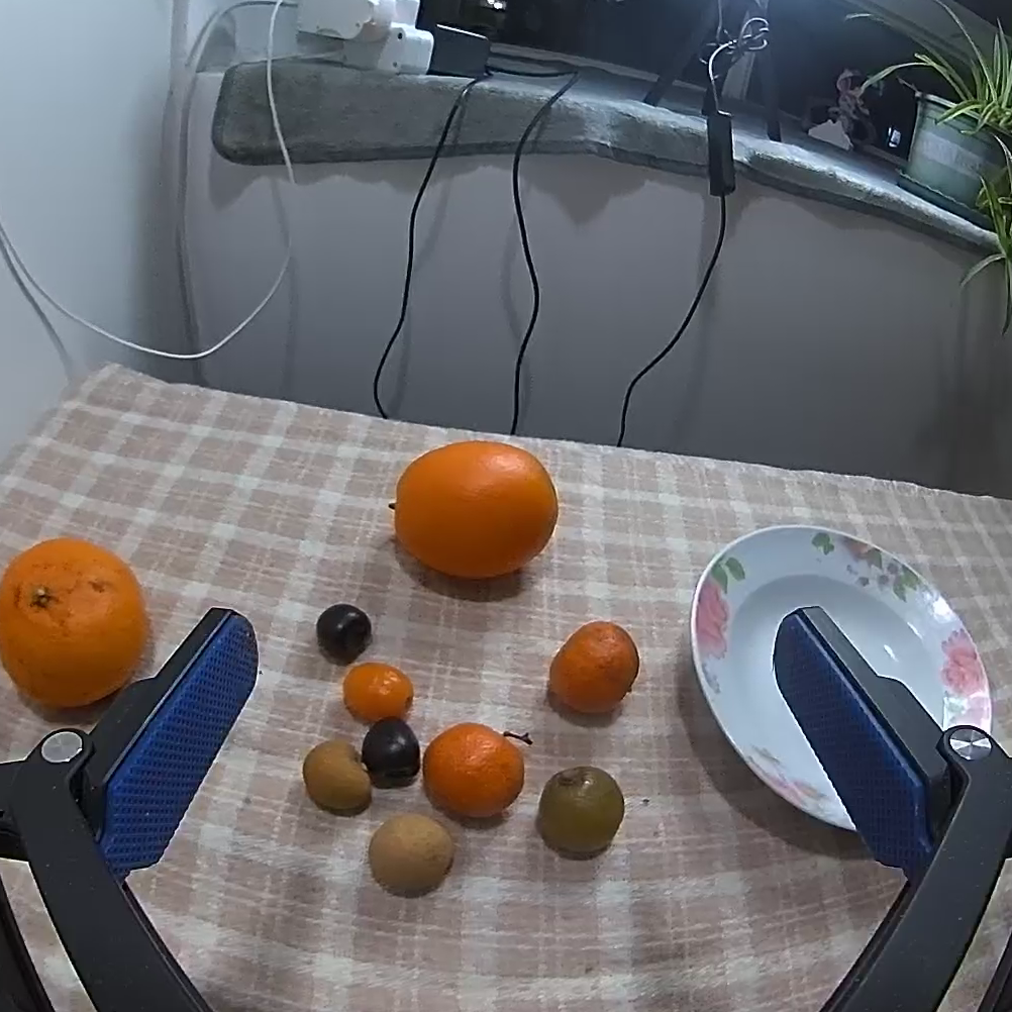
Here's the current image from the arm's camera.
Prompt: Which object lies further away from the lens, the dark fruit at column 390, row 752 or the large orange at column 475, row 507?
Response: My answer is the large orange.

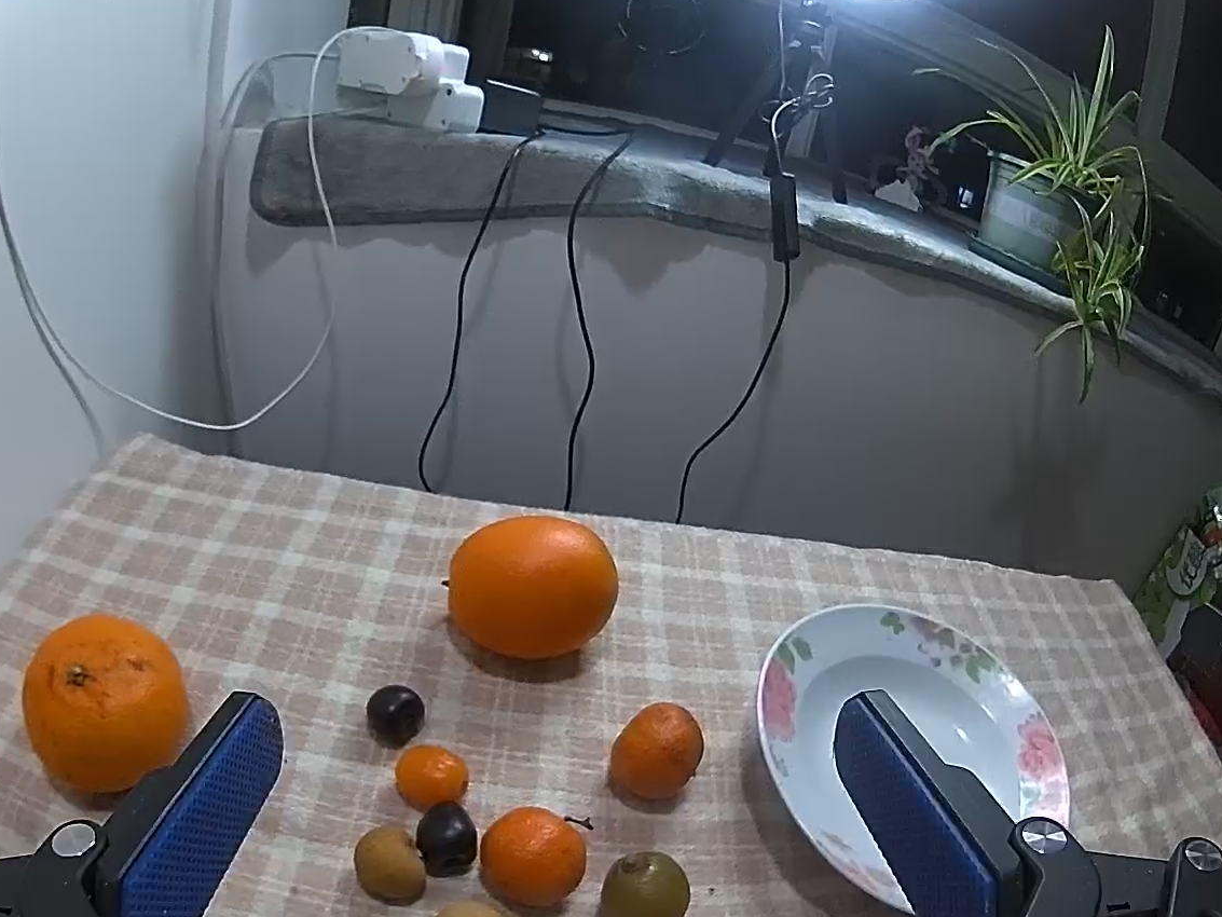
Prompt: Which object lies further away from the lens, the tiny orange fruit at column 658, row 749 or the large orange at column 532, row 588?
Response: My answer is the large orange.

